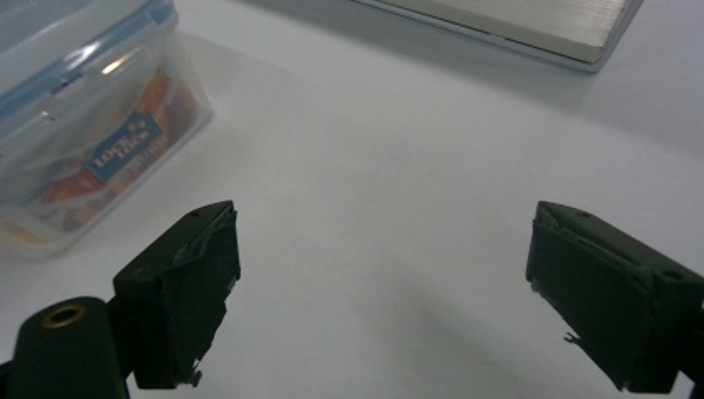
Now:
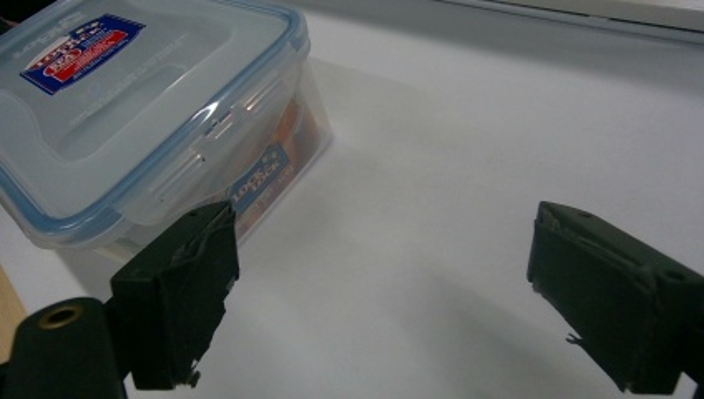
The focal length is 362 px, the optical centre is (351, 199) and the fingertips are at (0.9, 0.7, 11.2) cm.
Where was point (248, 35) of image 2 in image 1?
[106, 5]
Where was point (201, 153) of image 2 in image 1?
[49, 112]
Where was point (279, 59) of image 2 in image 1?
[137, 28]
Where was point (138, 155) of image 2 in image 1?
out of view
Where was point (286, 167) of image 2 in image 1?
[158, 137]
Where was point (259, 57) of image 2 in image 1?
[118, 24]
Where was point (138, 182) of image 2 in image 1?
out of view
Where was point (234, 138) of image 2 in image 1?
[89, 101]
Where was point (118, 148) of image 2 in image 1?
out of view
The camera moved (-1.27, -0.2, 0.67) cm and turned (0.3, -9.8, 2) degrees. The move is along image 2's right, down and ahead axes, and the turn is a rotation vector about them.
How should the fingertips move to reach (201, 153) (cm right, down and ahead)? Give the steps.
In image 1: (49, 112)
Lens distortion: too large to triangulate
Depth by eye ≈ 12.6 cm
Right of the camera = (x - centre x) × depth / focal length = (201 - 351) × 12.6 / 362 = -5.2 cm
Down from the camera = (y - centre y) × depth / focal length = (153 - 199) × 12.6 / 362 = -1.6 cm
From the fingertips = (right, down, depth) - fingertips = (-5.2, -1.6, 12.6) - (0.9, 0.7, 11.2) = (-6.1, -2.3, 1.4) cm
Between the fingers? no
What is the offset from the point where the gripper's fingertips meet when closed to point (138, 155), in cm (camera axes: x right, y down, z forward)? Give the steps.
In image 1: out of view, so can't triangulate
Depth by eye ≈ 12.1 cm
Right of the camera = (x - centre x) × depth / focal length = (138 - 351) × 12.1 / 362 = -7.1 cm
Down from the camera = (y - centre y) × depth / focal length = (155 - 199) × 12.1 / 362 = -1.5 cm
From the fingertips = (right, down, depth) - fingertips = (-7.1, -1.5, 12.1) - (0.9, 0.7, 11.2) = (-8.0, -2.2, 0.9) cm
Between the fingers? no
